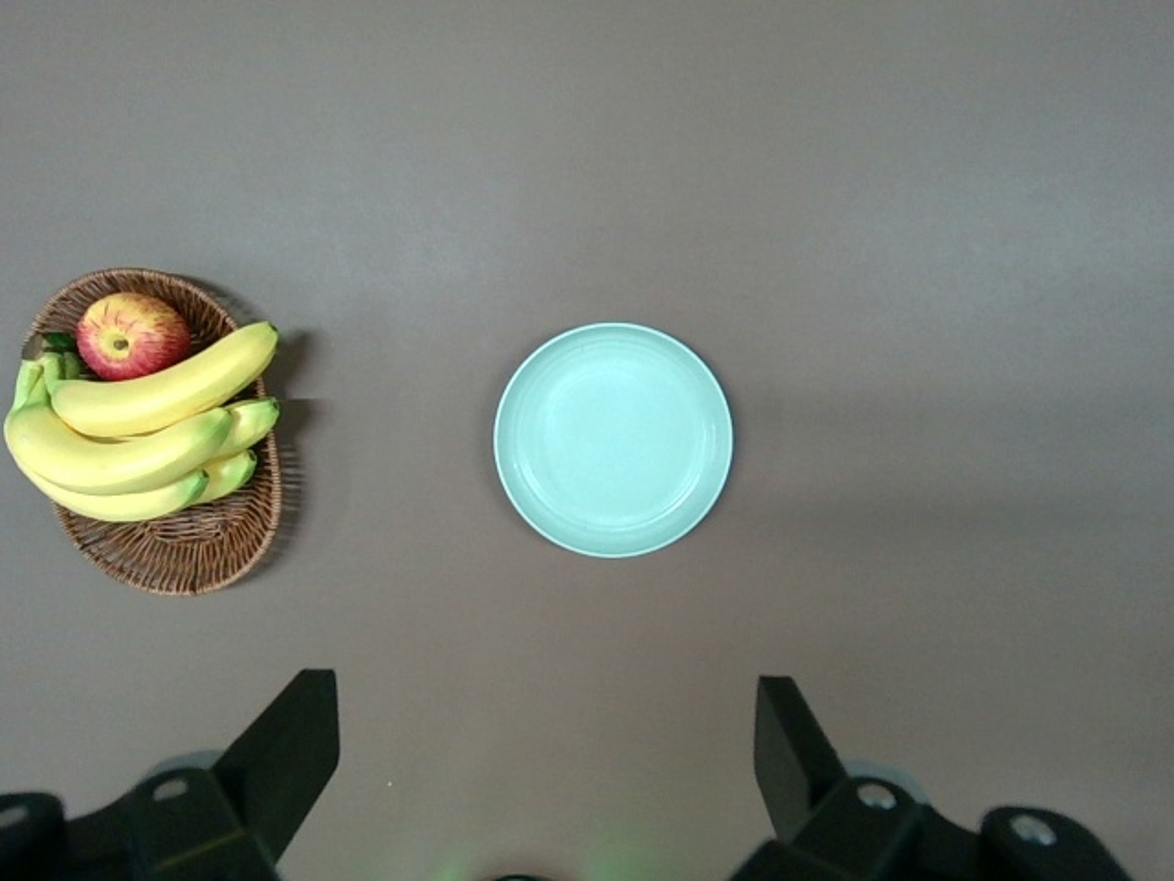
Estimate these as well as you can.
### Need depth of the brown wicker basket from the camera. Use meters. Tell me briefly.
Roughly 0.635 meters from the viewpoint.

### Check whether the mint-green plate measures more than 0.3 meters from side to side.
No

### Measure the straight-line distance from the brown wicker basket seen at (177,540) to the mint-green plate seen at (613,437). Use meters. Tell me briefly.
Close to 0.403 meters.

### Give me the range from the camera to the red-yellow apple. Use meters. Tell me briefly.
Maybe 0.541 meters.

